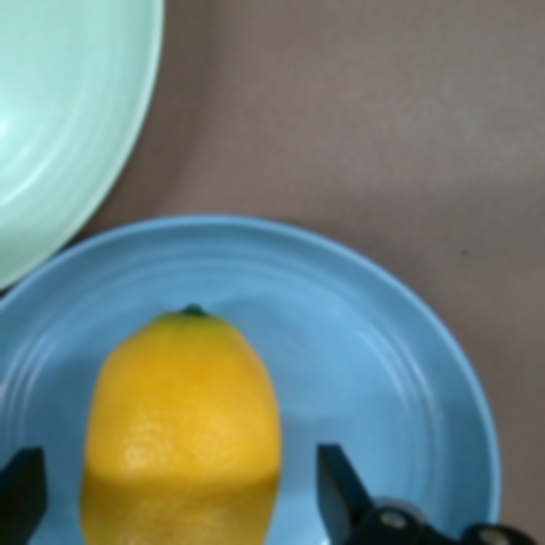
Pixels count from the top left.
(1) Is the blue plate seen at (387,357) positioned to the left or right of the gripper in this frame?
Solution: right
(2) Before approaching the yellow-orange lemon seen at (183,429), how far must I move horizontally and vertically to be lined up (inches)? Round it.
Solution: right 0 in, up 1 in
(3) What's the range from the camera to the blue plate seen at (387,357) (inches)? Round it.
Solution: approx. 6 in
